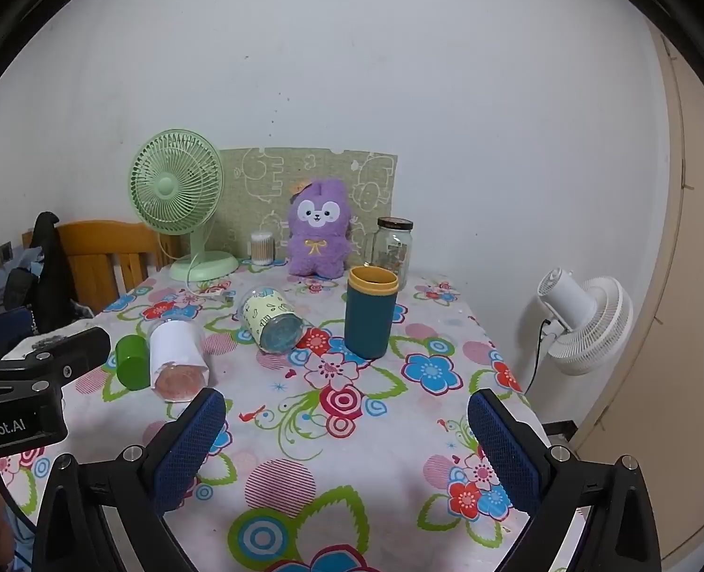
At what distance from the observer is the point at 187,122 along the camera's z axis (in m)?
0.584

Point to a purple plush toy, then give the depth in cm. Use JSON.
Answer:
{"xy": [320, 227], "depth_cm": 60.6}

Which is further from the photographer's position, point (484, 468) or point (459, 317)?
point (459, 317)

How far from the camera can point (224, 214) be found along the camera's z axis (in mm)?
689

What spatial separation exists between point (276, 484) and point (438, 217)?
66.0 cm

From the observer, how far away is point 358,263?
2.404 feet

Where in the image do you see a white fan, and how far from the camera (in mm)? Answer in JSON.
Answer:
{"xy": [585, 321], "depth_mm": 549}

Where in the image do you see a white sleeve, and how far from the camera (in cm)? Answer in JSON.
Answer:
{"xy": [179, 359], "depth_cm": 24.5}

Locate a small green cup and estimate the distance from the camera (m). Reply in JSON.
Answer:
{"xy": [132, 362], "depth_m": 0.248}

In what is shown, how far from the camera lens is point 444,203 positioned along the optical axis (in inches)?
26.61

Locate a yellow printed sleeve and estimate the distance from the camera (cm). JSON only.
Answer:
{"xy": [272, 320], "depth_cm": 33.8}

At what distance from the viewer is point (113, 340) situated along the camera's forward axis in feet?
1.104

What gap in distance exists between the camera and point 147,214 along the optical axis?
0.475m

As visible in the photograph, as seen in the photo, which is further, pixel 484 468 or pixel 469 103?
pixel 469 103

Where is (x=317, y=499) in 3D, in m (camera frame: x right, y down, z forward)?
(-0.027, 0.170, 0.184)

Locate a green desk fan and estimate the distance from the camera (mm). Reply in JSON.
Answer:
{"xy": [180, 208], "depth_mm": 478}

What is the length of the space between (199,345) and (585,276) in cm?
103.9

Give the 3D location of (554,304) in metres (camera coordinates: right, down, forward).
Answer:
(0.502, 0.036, 0.590)

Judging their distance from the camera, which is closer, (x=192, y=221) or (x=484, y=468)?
(x=484, y=468)

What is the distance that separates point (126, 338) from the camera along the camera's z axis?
0.271 metres

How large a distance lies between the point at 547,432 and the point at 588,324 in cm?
80.8

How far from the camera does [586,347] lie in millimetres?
506

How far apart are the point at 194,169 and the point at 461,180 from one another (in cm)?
59.9
